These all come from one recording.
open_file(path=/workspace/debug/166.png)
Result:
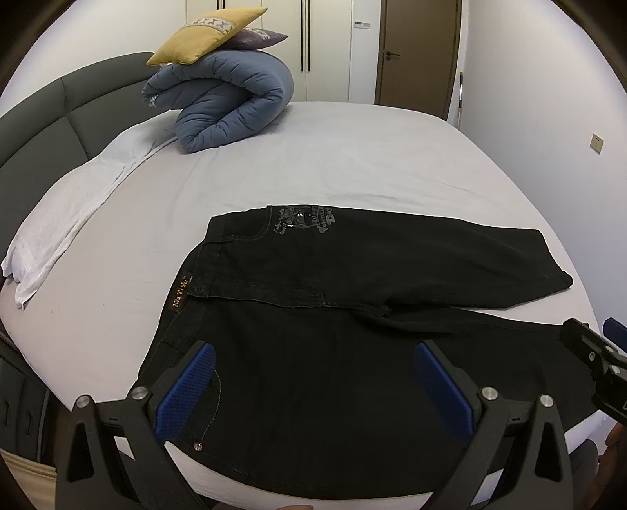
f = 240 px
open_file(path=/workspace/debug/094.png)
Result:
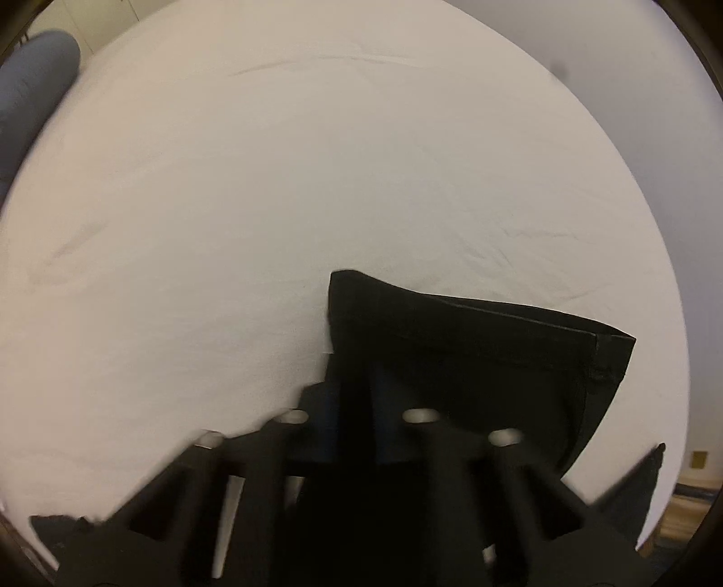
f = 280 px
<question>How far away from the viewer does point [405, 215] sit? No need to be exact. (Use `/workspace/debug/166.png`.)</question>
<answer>roughly 0.41 meters</answer>
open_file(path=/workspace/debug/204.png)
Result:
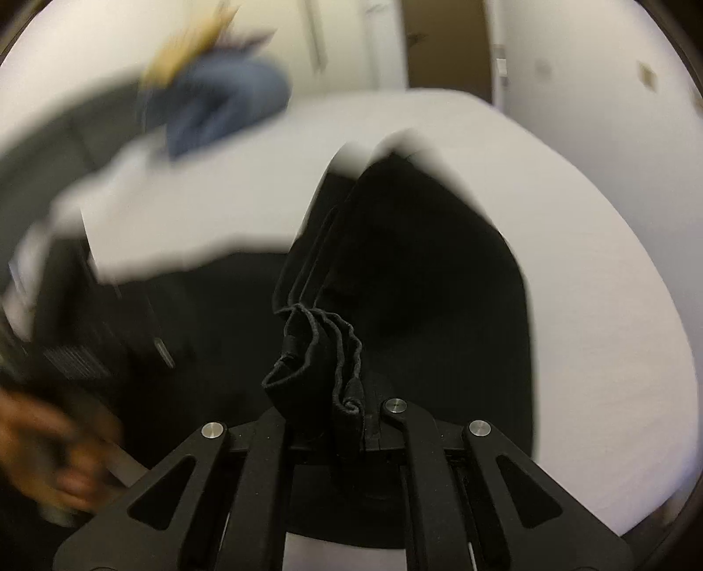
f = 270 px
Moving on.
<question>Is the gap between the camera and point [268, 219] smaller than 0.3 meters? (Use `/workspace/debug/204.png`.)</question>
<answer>no</answer>
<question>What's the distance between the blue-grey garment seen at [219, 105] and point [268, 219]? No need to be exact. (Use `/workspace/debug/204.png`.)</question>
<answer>roughly 0.70 meters</answer>
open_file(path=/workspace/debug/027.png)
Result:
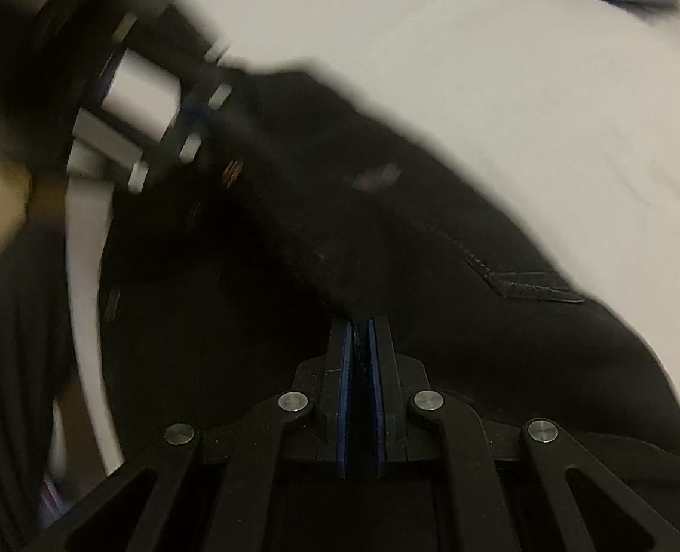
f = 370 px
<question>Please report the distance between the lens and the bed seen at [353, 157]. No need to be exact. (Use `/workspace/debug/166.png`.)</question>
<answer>roughly 0.62 meters</answer>
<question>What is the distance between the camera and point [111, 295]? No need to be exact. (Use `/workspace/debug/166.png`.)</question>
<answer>roughly 0.32 meters</answer>
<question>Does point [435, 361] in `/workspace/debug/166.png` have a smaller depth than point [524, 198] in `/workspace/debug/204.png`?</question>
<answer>yes</answer>
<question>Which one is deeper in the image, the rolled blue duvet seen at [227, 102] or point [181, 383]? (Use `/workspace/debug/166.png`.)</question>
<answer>the rolled blue duvet seen at [227, 102]</answer>
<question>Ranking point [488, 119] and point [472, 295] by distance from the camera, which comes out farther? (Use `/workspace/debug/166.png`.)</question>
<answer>point [488, 119]</answer>
